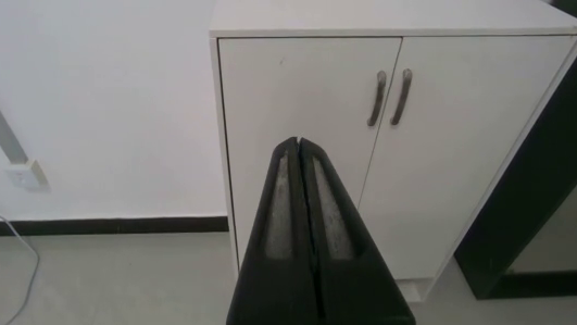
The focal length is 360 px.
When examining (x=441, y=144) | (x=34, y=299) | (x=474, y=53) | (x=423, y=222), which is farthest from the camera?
(x=34, y=299)

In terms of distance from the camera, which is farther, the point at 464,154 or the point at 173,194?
the point at 173,194

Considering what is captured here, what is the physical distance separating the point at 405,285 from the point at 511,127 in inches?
20.66

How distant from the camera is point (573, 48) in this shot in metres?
0.47

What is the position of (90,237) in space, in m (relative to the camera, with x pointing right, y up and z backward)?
(-0.576, -0.218, -0.998)

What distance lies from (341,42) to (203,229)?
2.490ft

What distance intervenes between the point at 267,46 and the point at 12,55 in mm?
563

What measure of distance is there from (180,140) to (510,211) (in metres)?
0.74

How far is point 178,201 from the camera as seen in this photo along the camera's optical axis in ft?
3.12

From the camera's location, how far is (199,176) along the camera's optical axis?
894 millimetres

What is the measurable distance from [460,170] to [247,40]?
40.9 centimetres

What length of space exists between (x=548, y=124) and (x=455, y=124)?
28.7cm

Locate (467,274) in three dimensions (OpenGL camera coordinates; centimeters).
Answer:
(46.5, -29.2, -94.4)

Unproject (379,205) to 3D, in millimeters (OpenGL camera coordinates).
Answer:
(161, -78, -643)

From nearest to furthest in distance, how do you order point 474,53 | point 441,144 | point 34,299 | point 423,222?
point 474,53
point 441,144
point 423,222
point 34,299

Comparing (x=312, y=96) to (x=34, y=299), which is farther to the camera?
(x=34, y=299)

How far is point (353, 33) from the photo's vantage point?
420 millimetres

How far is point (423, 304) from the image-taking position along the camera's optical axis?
918mm

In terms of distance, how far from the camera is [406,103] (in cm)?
49.9

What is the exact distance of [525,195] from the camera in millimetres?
738

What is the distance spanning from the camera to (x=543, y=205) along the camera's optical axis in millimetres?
691

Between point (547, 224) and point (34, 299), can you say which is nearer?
point (547, 224)

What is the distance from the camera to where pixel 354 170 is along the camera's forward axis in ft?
1.89
